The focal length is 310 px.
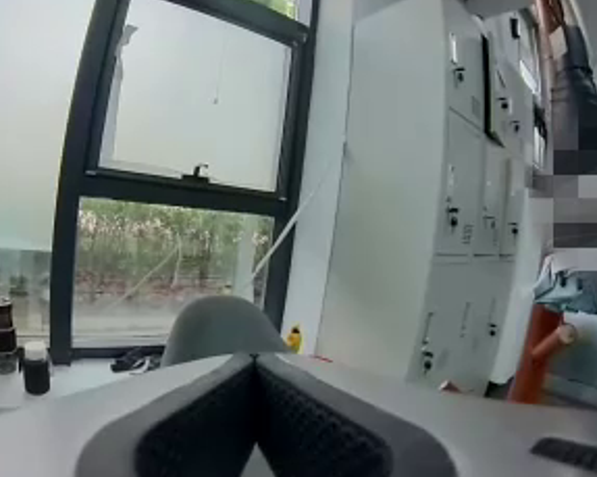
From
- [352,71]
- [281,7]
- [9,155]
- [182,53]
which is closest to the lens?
[9,155]

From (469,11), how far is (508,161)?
4.840 ft

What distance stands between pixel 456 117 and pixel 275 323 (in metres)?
1.139

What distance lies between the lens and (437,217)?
909 mm

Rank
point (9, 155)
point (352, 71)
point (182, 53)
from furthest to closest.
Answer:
point (352, 71), point (182, 53), point (9, 155)

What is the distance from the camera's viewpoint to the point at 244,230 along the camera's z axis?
1378mm

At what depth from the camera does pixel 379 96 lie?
107.4 cm

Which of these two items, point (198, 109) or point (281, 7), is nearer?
point (198, 109)

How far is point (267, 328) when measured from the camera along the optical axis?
2.833 feet

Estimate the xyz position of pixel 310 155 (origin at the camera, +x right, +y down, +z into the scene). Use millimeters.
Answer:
(60, -369, 1373)

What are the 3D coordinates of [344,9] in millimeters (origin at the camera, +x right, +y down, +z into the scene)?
(234, -1008, 1198)

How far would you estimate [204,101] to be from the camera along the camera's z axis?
1158 millimetres

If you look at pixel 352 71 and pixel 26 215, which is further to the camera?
pixel 352 71

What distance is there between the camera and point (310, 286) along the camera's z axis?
4.373 ft

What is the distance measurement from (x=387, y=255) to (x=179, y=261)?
79.7 centimetres

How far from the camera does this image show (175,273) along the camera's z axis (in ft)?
4.021

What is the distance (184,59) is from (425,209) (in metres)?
1.044

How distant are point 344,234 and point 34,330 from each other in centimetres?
123.3

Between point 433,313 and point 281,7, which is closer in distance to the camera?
point 433,313

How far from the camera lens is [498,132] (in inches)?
43.68

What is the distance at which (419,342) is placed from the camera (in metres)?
0.950

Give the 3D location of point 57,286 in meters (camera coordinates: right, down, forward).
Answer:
(-0.803, 0.182, 0.878)

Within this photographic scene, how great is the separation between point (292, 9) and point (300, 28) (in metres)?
0.154
